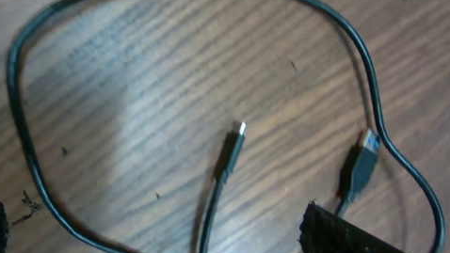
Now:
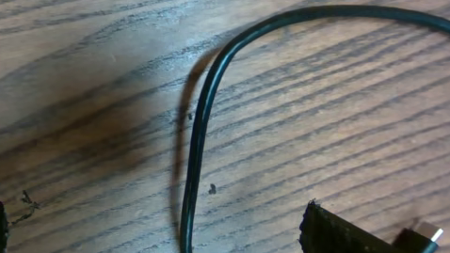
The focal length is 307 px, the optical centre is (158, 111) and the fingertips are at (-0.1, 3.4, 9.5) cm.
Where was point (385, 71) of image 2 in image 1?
[170, 22]
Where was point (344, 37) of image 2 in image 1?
[126, 5]
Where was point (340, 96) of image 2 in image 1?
[141, 50]
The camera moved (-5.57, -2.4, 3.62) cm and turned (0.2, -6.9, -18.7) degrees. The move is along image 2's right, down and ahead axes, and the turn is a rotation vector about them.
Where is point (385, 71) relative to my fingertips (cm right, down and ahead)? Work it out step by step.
In image 1: (170, 22)
Lens distortion: small
Corrected for the turn = (170, 22) rotated by (-0.2, 6.9, 18.7) degrees = (235, 36)
Shift in x = 235 − 385 = -150 px
Pixels from centre = 235 − 158 = 77 px
Depth = (focal length × move right − pixels from centre × move ahead) ÷ shift = (307 × (-5.57) − 77 × 3.62) ÷ (-150) = (-1709.99 − 278.74) ÷ (-150) = -1988.73 ÷ (-150) = 13.3 cm
Right of the camera ≈ 10.0 cm
Down from the camera ≈ -1.8 cm
Offset = (right, down, depth) − fingertips = (10.0, -1.8, 13.3) − (-0.1, 3.4, 9.5) = (10.1, -5.2, 3.8) cm
If I closed now, would that point be between the fingertips? no
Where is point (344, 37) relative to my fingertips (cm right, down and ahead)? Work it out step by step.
In image 1: (126, 5)
Lens distortion: small
Corrected for the turn = (126, 5) rotated by (-0.2, 6.9, 18.7) degrees = (198, 7)
Shift in x = 198 − 344 = -146 px
Pixels from centre = 198 − 158 = 40 px
Depth = (focal length × move right − pixels from centre × move ahead) ÷ shift = (307 × (-5.57) − 40 × 3.62) ÷ (-146) = (-1709.99 − 144.8) ÷ (-146) = -1854.79 ÷ (-146) = 12.7 cm
Right of the camera = (x − centre x) × depth ÷ focal length = (344 − 158) × 12.7 ÷ 307 = 7.7 cm
Down from the camera = (y − centre y) × depth ÷ focal length = (37 − 111) × 12.7 ÷ 307 = -3.1 cm
Offset = (right, down, depth) − fingertips = (7.7, -3.1, 12.7) − (-0.1, 3.4, 9.5) = (7.8, -6.5, 3.2) cm
If I closed now, would that point be between the fingertips? no
